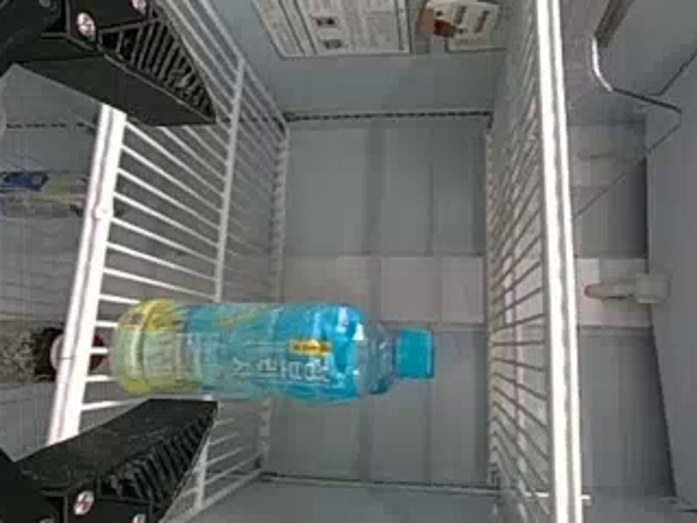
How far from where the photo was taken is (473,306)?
0.58 metres

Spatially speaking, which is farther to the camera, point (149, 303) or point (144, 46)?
point (149, 303)

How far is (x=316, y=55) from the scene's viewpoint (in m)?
0.51

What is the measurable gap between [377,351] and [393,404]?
0.31 meters

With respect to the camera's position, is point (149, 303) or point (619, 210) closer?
point (149, 303)

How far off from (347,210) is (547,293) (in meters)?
0.42

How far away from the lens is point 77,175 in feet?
1.77

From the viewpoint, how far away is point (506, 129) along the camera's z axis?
0.45 m

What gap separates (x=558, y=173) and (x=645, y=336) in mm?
400

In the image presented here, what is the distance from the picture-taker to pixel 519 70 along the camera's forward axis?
0.37 m

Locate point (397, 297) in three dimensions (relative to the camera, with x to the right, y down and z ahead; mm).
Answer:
(64, 46, 603)

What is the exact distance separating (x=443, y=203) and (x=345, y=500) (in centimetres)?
37.6

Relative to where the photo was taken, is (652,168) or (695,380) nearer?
(695,380)

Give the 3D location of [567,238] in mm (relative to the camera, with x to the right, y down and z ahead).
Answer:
(120, -13, 250)

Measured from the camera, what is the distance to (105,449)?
0.13 metres

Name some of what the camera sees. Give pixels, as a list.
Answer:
- white wire fridge shelf (99,234)

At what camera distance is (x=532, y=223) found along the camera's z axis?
1.052 feet

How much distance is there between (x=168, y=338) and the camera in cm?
30.8
